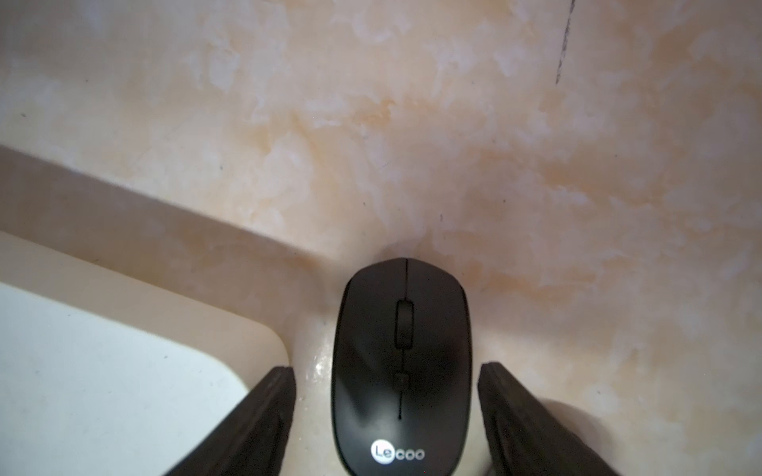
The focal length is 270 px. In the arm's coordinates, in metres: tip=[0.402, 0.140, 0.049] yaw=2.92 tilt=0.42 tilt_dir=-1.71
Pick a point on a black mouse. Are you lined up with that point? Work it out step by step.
Black mouse: pixel (400, 377)
Where the gripper would land: (384, 386)
Gap right in the image ≈ 0.007 m
Gap up in the image ≈ 0.003 m
Image right, in the arm's axes = (cos(yaw), sin(yaw)) = (cos(2.92), sin(2.92)) = (-0.976, 0.220)
Image up, in the arm's axes = (-sin(yaw), cos(yaw)) = (-0.220, -0.976)
Move = gap right × image right + gap up × image up = 0.007 × (-0.976, 0.220) + 0.003 × (-0.220, -0.976) = (-0.007, -0.001) m
New position = tip + move = (0.402, 0.140) + (-0.007, -0.001) = (0.395, 0.139) m
Distance to move = √((-0.007)² + (-0.001)²) = 0.007 m
Lined up (within 0.02 m)? 0.007 < 0.02, so yes
